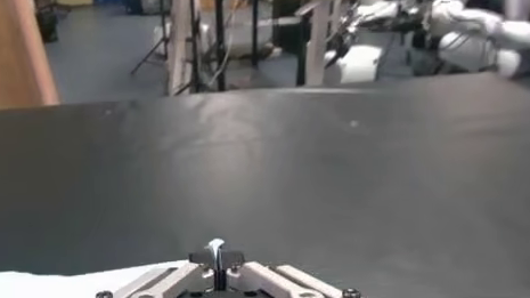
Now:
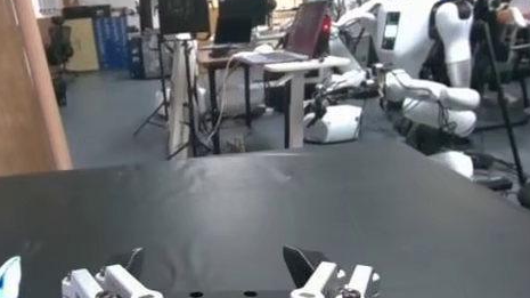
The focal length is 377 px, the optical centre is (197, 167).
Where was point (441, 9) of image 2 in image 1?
out of view
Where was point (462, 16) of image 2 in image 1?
out of view
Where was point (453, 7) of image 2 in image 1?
out of view
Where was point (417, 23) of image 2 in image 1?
out of view
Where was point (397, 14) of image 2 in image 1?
out of view
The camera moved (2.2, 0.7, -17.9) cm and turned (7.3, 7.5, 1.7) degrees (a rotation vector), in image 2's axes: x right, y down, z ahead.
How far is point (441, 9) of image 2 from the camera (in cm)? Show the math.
Match in image 1: out of view, so can't triangulate
Estimated depth ≈ 182.7 cm
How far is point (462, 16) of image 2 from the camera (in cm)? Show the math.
Match in image 1: out of view, so can't triangulate
Estimated depth ≈ 179.2 cm
